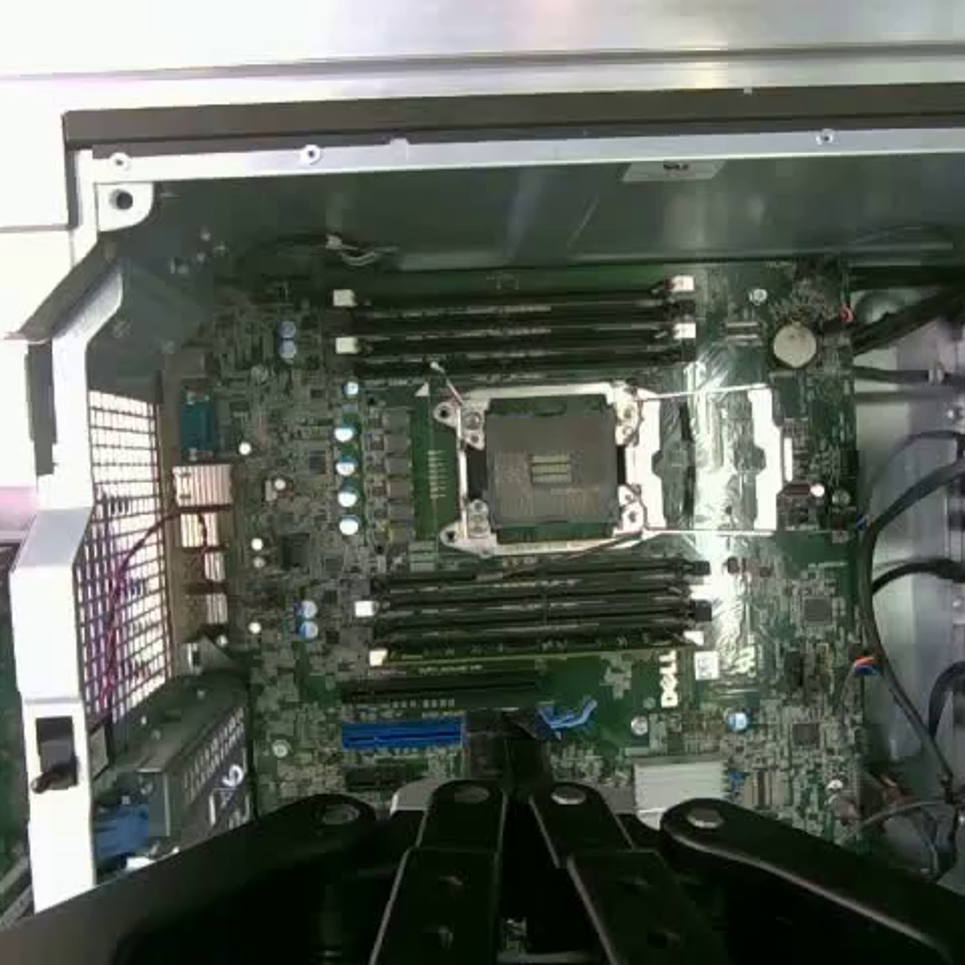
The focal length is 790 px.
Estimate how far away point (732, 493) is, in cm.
36.2
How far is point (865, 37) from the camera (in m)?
0.369
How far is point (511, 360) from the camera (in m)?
0.357
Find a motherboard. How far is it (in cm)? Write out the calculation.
Location: (547, 497)
Edge pixels: (223, 560), (852, 548)
Apparent size = √((852 - 223)² + (560 - 548)²) = 629 px
True size ≈ 28.8 cm
Distance = focal length · true size / apparent size = 790 · 28.8 / 629 = 36.2 cm
